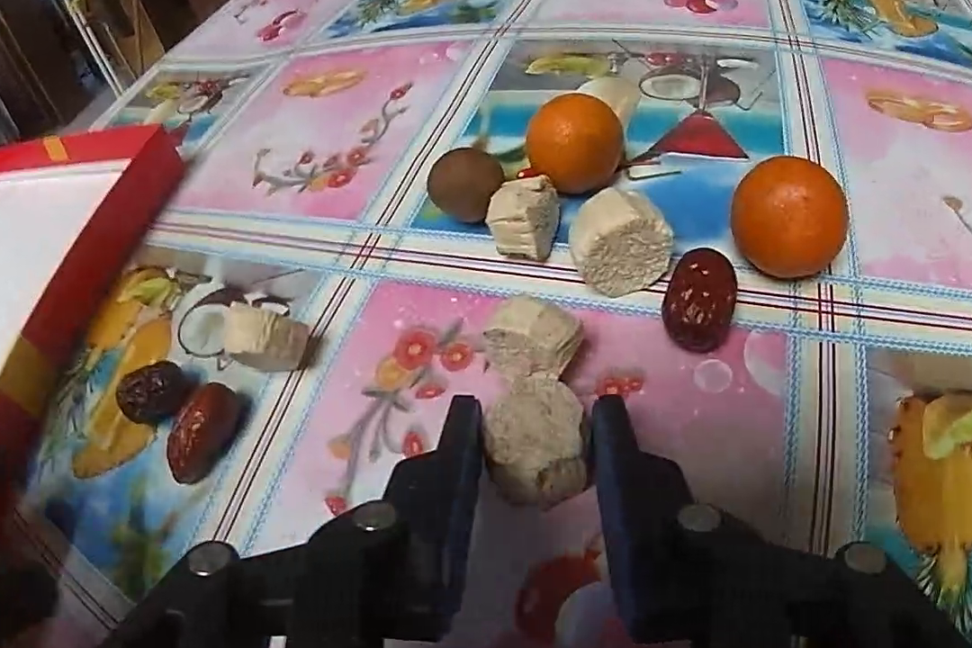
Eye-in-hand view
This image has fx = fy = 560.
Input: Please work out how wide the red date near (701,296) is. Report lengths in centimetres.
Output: I'd say 1.8 centimeters.
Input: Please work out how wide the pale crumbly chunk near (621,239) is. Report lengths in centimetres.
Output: I'd say 2.6 centimeters.
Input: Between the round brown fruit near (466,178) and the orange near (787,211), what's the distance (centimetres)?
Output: My estimate is 9.3 centimeters.
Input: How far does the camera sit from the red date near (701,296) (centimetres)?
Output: 13.1 centimeters.
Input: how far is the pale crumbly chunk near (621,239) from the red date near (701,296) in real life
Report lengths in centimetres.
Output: About 2.5 centimeters.
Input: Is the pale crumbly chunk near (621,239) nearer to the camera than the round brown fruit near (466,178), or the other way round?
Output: That would be the pale crumbly chunk.
